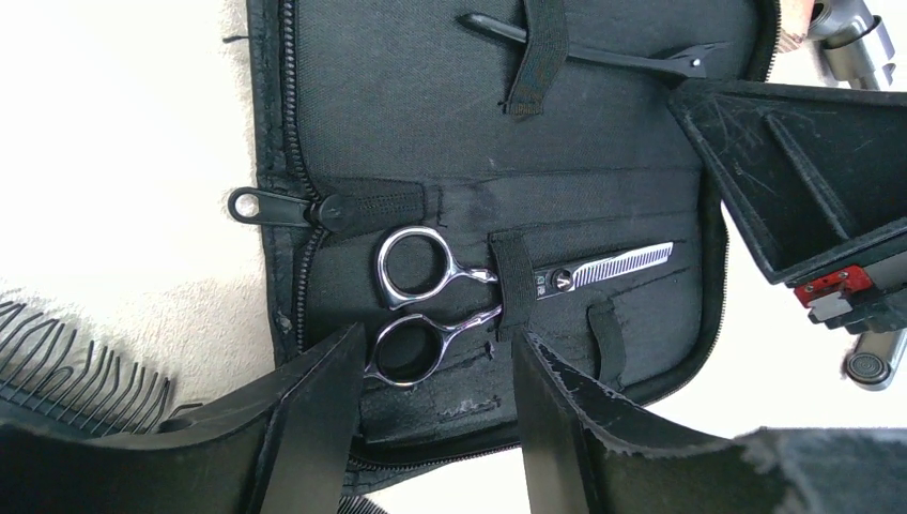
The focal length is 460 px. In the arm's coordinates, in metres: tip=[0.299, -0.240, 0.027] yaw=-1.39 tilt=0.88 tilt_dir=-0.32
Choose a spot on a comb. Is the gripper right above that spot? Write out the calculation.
Comb: pixel (64, 369)
Where the gripper would land: (424, 331)
Gap right in the picture ≈ -0.097 m
Gap up in the picture ≈ -0.001 m
Picture right, in the arm's axes = (cos(yaw), sin(yaw)) = (cos(-1.39), sin(-1.39)) = (0.180, -0.984)
Picture up, in the arm's axes = (-sin(yaw), cos(yaw)) = (0.984, 0.180)
Move = gap right × picture right + gap up × picture up = -0.097 × (0.180, -0.984) + (-0.001) × (0.984, 0.180) = (-0.018, 0.095) m
New position = tip + move = (0.299, -0.240) + (-0.018, 0.095) = (0.281, -0.145) m
Length of the move = √((-0.018)² + 0.095²) = 0.097 m
Lined up (within 0.02 m)? 0.097 ≥ 0.02, so no
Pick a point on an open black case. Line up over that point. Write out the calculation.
Open black case: pixel (428, 129)
Where the gripper would land: (424, 331)
Gap right in the picture ≈ -0.001 m
Gap up in the picture ≈ 0.066 m
Picture right, in the arm's axes = (cos(yaw), sin(yaw)) = (cos(-1.39), sin(-1.39)) = (0.180, -0.984)
Picture up, in the arm's axes = (-sin(yaw), cos(yaw)) = (0.984, 0.180)
Move = gap right × picture right + gap up × picture up = -0.001 × (0.180, -0.984) + 0.066 × (0.984, 0.180) = (0.065, 0.013) m
New position = tip + move = (0.299, -0.240) + (0.065, 0.013) = (0.364, -0.227) m
Length of the move = √(0.065² + 0.013²) = 0.066 m
Lined up to begin with (within 0.02 m)? 0.066 ≥ 0.02, so no
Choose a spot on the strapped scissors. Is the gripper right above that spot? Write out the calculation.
Strapped scissors: pixel (563, 281)
Where the gripper would land: (424, 331)
Gap right in the picture ≈ 0.061 m
Gap up in the picture ≈ 0.013 m
Picture right, in the arm's axes = (cos(yaw), sin(yaw)) = (cos(-1.39), sin(-1.39)) = (0.180, -0.984)
Picture up, in the arm's axes = (-sin(yaw), cos(yaw)) = (0.984, 0.180)
Move = gap right × picture right + gap up × picture up = 0.061 × (0.180, -0.984) + 0.013 × (0.984, 0.180) = (0.024, -0.058) m
New position = tip + move = (0.299, -0.240) + (0.024, -0.058) = (0.323, -0.298) m
Length of the move = √(0.024² + (-0.058)²) = 0.063 m
Lined up (within 0.02 m)? 0.063 ≥ 0.02, so no
